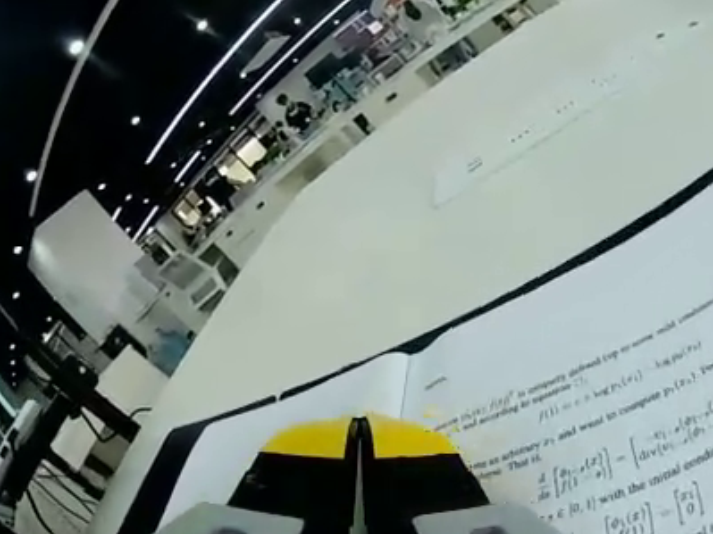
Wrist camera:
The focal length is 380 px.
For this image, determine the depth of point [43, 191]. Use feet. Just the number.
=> 11
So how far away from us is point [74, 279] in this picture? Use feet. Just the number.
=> 11
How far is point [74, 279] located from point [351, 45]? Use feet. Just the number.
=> 15
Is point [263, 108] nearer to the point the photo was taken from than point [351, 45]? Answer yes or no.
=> No
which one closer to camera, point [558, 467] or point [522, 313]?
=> point [558, 467]
